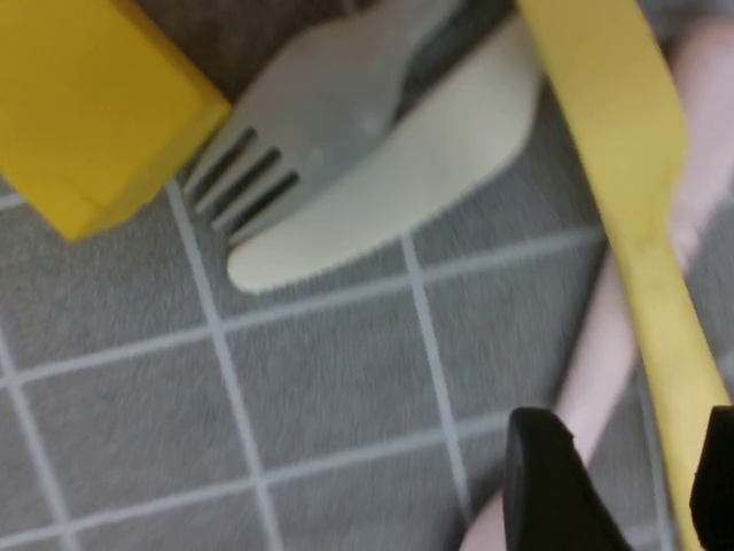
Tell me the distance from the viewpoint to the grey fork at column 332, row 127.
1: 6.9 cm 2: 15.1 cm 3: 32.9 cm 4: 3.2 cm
2

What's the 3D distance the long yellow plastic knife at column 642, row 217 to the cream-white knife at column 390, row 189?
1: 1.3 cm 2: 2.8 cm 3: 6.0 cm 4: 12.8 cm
3

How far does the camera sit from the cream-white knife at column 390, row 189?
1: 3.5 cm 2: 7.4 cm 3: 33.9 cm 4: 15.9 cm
4

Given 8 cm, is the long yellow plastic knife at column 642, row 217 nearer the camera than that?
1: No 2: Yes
1

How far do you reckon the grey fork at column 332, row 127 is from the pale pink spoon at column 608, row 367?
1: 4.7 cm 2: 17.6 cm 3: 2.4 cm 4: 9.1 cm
4

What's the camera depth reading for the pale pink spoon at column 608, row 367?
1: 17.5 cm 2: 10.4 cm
1

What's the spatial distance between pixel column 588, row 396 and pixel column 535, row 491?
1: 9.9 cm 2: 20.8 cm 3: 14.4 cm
1

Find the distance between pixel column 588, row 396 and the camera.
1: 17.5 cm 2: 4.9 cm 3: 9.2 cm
1

